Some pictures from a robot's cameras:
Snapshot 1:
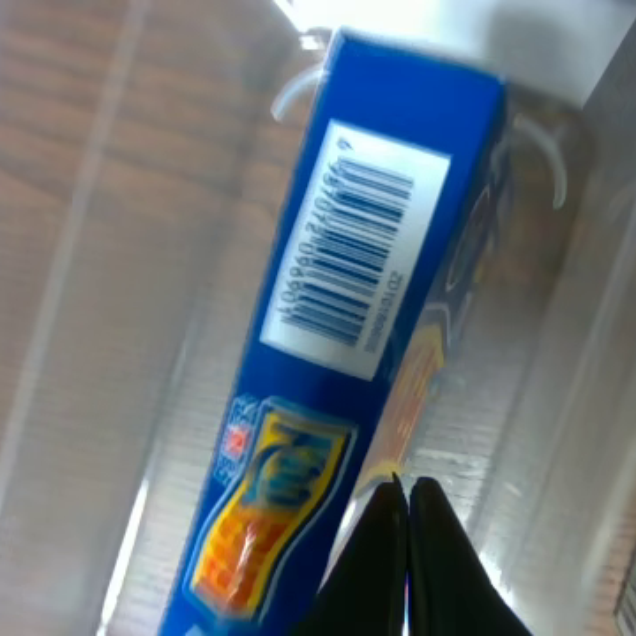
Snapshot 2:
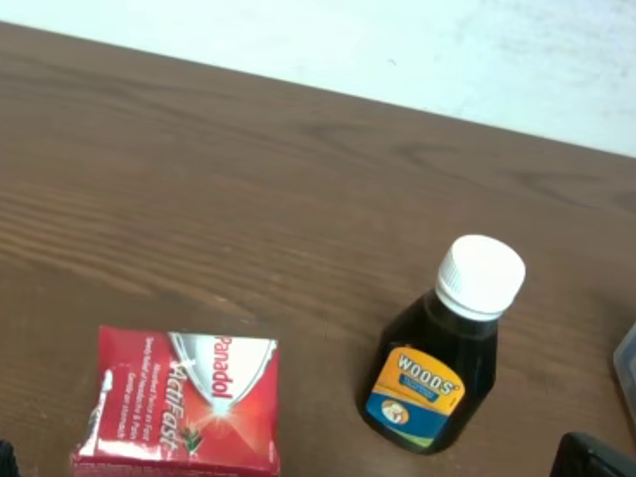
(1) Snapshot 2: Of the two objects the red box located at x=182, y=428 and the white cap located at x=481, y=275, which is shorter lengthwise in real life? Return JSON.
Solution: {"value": "white cap"}
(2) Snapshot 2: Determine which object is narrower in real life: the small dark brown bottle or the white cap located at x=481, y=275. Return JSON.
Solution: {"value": "white cap"}
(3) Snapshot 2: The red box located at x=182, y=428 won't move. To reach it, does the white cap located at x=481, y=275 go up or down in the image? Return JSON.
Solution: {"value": "down"}
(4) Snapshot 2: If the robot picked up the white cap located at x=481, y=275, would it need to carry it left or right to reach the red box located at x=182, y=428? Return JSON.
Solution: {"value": "left"}
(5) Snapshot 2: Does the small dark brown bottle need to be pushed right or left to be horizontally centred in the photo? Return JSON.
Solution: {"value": "left"}
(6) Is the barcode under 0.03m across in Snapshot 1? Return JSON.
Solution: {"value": true}
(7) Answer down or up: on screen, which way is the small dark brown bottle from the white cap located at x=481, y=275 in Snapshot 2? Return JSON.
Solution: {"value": "down"}
